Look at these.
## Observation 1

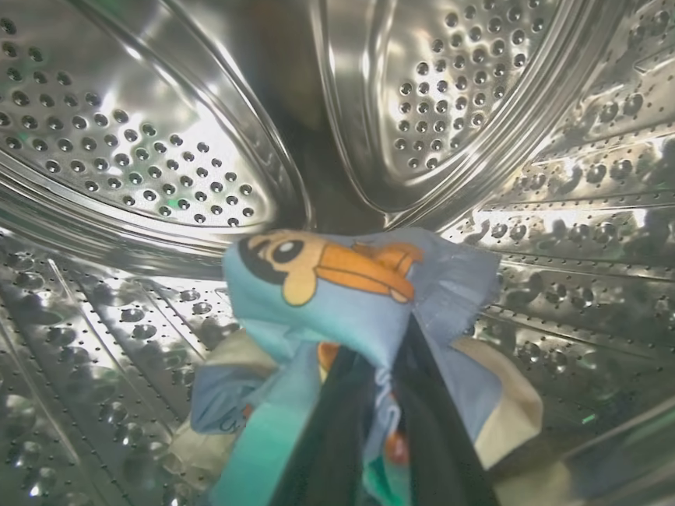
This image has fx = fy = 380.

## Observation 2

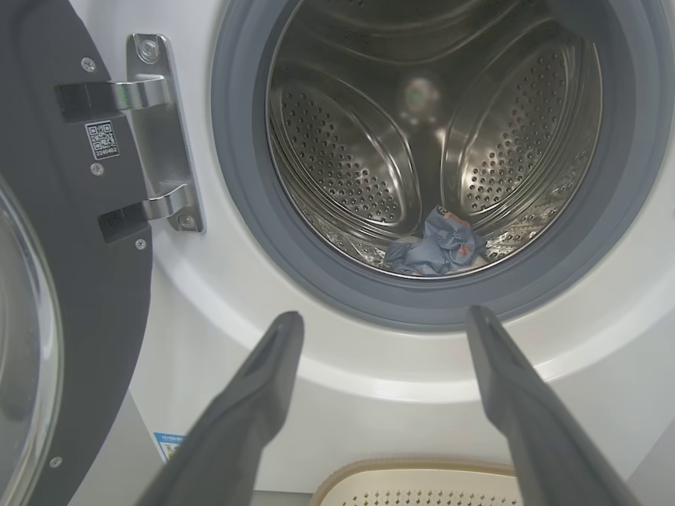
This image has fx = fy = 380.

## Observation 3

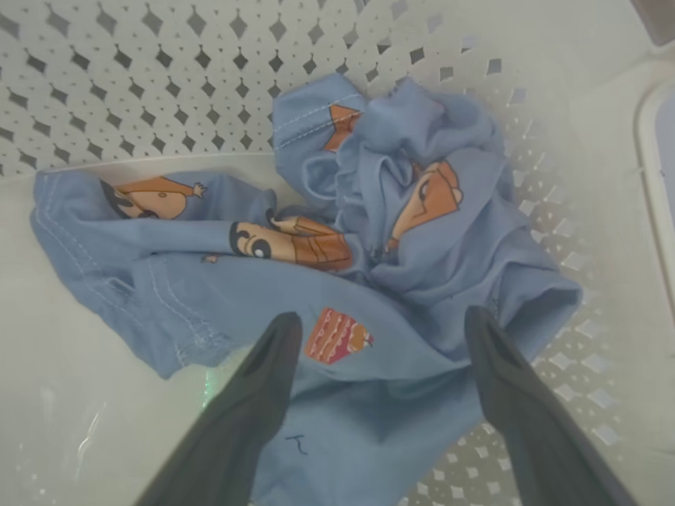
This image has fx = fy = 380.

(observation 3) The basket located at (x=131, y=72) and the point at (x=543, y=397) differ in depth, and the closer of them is the point at (x=543, y=397).
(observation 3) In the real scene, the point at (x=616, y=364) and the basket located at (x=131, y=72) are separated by 193 millimeters, point to point.
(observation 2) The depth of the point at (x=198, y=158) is 314 millimeters.
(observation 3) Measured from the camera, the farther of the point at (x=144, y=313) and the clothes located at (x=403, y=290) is the point at (x=144, y=313).
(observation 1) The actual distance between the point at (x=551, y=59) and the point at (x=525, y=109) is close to 39 millimeters.
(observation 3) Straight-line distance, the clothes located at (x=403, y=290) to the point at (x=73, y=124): 141 millimeters.
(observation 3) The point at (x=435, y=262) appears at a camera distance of 116 millimeters.
